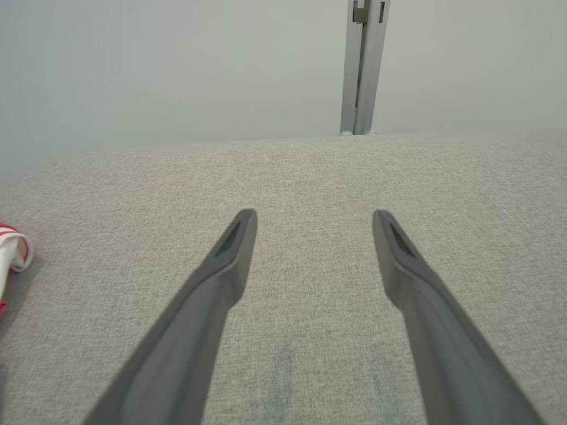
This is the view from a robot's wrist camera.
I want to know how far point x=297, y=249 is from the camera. Approximately 20.5 cm
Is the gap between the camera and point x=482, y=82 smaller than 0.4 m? Nope
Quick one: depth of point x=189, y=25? Approximately 51.0 cm
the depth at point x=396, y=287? Approximately 8.1 cm
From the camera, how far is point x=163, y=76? Approximately 56.0 cm
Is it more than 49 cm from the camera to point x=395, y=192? Nope
